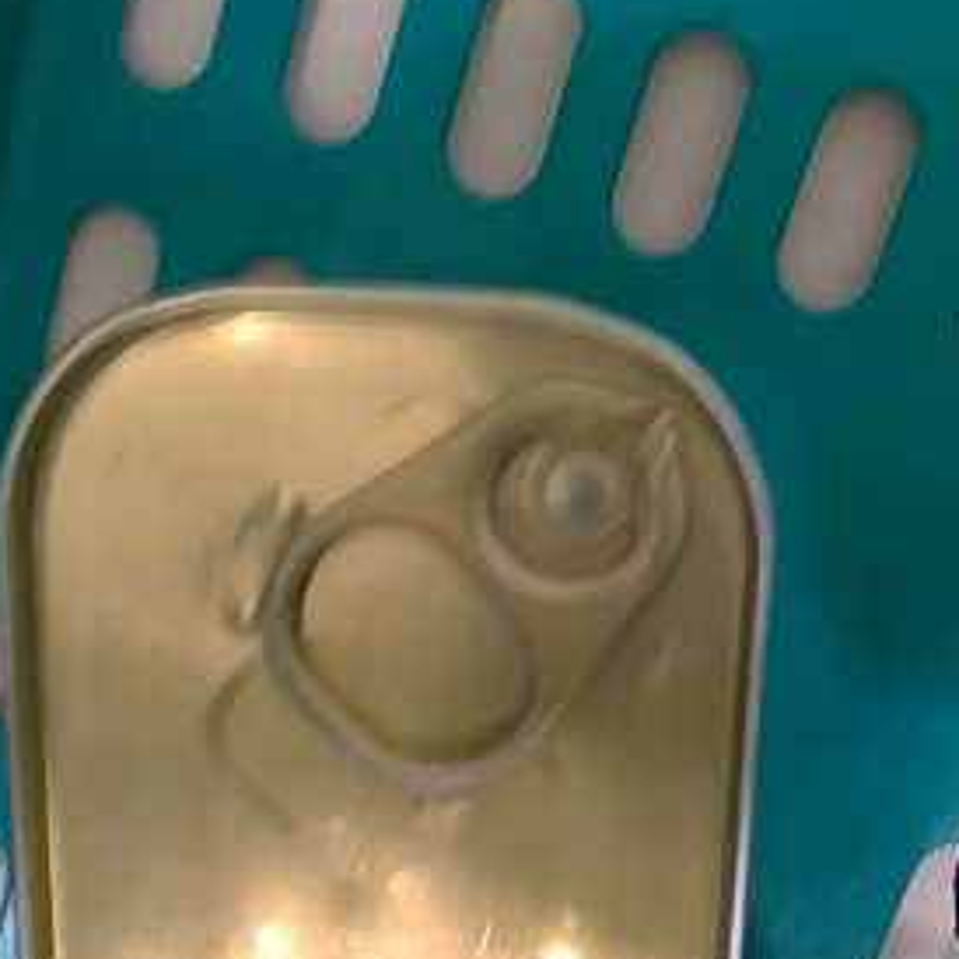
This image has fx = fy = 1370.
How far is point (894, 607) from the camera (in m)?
0.150
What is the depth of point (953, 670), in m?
0.151
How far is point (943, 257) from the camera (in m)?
0.142
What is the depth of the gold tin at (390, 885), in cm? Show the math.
True span: about 5.5 cm
Edge pixels: (22, 885), (740, 885)
Apparent span = 740 - 22 = 718 px
Depth = focal length * true span / apparent span = 1370 * 5.5 / 718 = 10.5 cm
